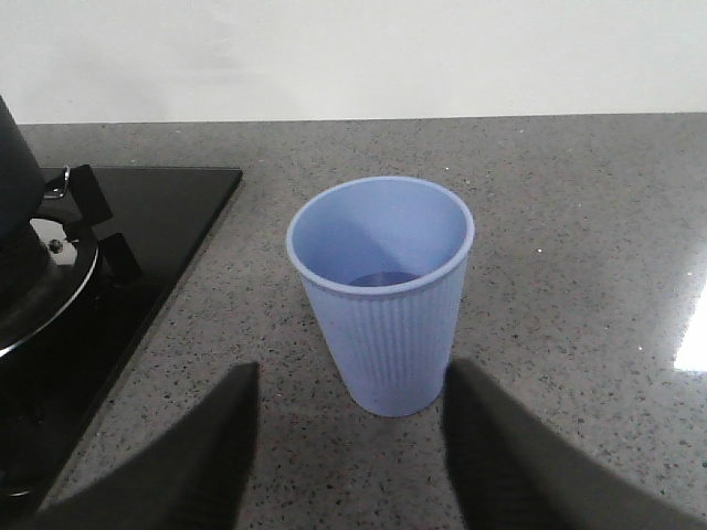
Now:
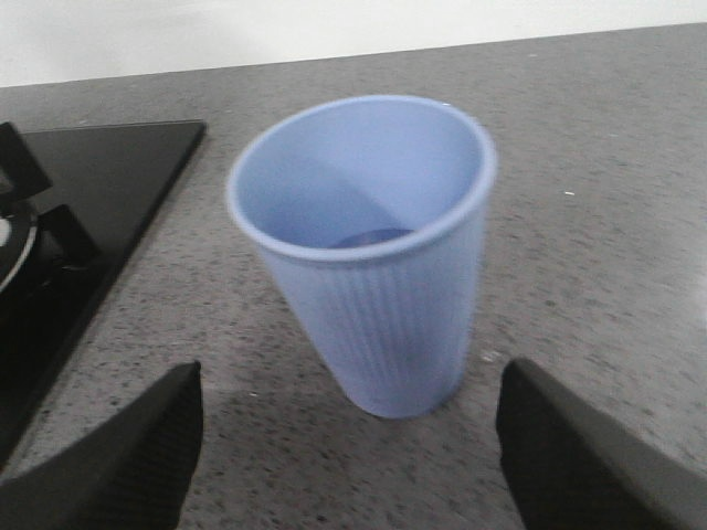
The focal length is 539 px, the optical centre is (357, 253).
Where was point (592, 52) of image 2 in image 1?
[570, 132]
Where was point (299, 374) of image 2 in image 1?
[315, 381]
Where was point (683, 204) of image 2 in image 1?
[628, 266]
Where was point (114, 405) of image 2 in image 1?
[167, 398]
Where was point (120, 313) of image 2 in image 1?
[171, 326]
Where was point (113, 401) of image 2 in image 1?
[166, 395]
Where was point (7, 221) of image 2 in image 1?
[72, 245]
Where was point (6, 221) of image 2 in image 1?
[72, 245]
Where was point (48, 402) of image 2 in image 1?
[112, 394]
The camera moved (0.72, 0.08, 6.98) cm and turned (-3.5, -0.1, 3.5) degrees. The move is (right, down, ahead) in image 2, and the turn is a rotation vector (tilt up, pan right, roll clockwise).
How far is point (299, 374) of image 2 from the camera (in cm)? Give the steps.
Same point in image 1: (315, 381)
Lens distortion: small
With the camera's turn undone = (315, 381) rotated by (3.5, 0.1, -3.5) degrees = (323, 349)
Parallax in y = 349 − 374 = -25 px
Pixels from centre = 349 − 253 = 96 px
Depth = (focal length × move down − pixels from centre × move ahead) ÷ parallax = (539 × 0.08 − 96 × 6.98) ÷ (-25) = (43.12 − 670.08) ÷ (-25) = -626.96 ÷ (-25) = 25.1 cm
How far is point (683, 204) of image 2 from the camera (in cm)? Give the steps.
Same point in image 1: (628, 266)
Lens distortion: small
With the camera's turn undone = (628, 266) rotated by (3.5, 0.1, -3.5) degrees = (629, 216)
Parallax in x = 629 − 683 = -54 px
Pixels from centre = 629 − 357 = 272 px
Depth = (focal length × move right − pixels from centre × move ahead) ÷ parallax = (539 × 0.72 − 272 × 6.98) ÷ (-54) = (388.08 − 1898.56) ÷ (-54) = -1510.48 ÷ (-54) = 28.0 cm
